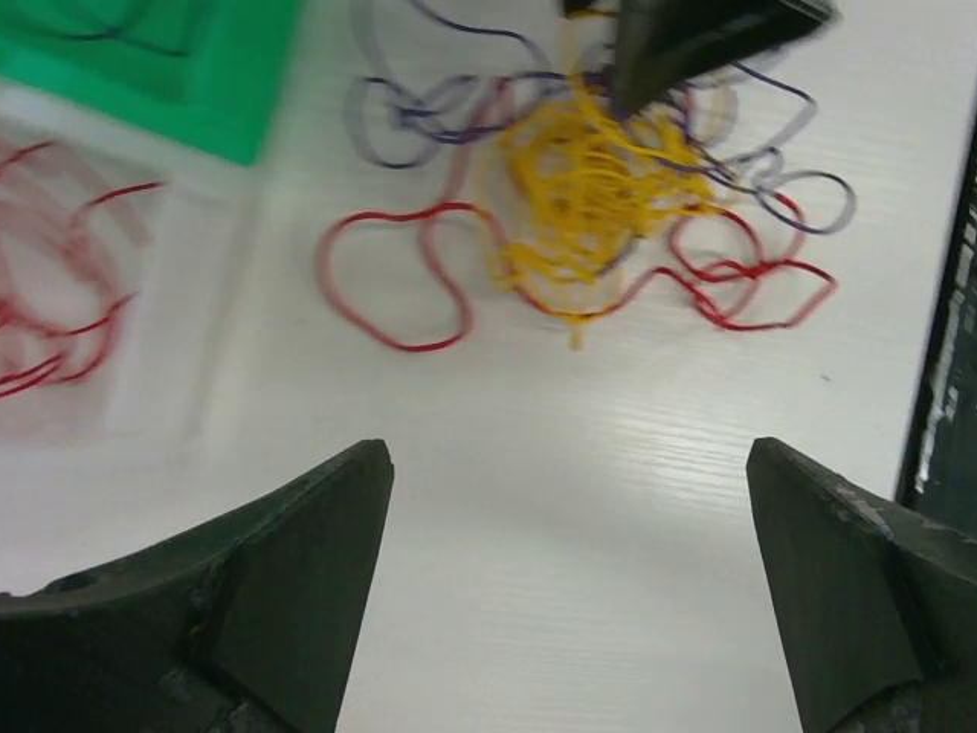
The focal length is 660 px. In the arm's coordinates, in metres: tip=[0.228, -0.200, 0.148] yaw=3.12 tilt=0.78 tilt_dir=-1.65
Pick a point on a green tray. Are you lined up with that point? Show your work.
Green tray: pixel (173, 64)
Going straight down, the gripper lands at: (553, 375)
Error right in the image ≈ -0.151 m
Error up in the image ≈ 0.129 m
Image right, in the arm's axes = (cos(yaw), sin(yaw)) = (cos(3.12), sin(3.12)) = (-1.000, 0.022)
Image up, in the arm's axes = (-sin(yaw), cos(yaw)) = (-0.022, -1.000)
Move = error right × image right + error up × image up = -0.151 × (-1.000, 0.022) + 0.129 × (-0.022, -1.000) = (0.148, -0.132) m
Goal = tip + move = (0.228, -0.200) + (0.148, -0.132) = (0.376, -0.332) m
Length of the move = √(0.148² + (-0.132)²) = 0.198 m
Lined up (within 0.02 m)? 0.198 ≥ 0.02, so no
